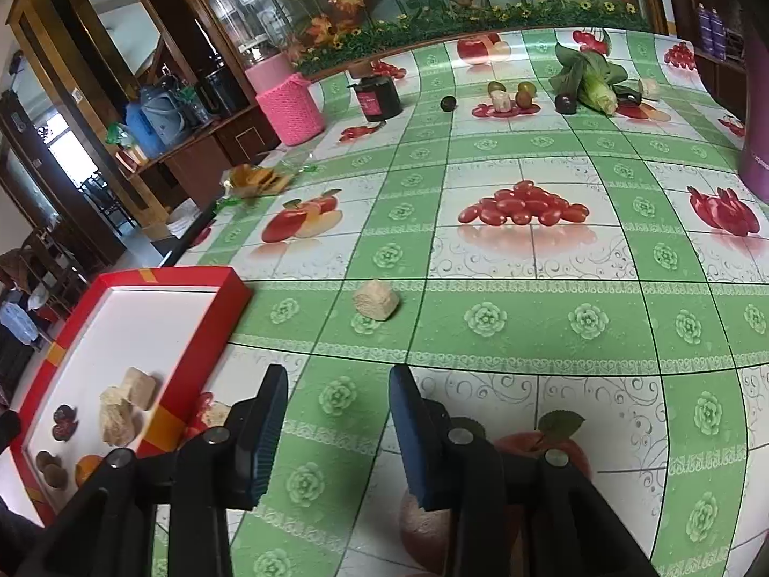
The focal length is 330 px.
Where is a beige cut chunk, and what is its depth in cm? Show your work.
Pixel: (373, 299)
Edge pixels: (362, 286), (390, 314)
Apparent size = √((390 − 362)² + (314 − 286)²) = 40 px
True size ≈ 2.2 cm
Distance from the camera = focal length × true size / apparent size = 330 × 2.2 / 40 = 18.2 cm
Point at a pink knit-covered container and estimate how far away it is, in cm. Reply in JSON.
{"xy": [293, 113], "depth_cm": 43.5}
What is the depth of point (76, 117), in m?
1.410
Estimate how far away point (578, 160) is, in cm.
20.7
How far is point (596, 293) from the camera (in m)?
0.137
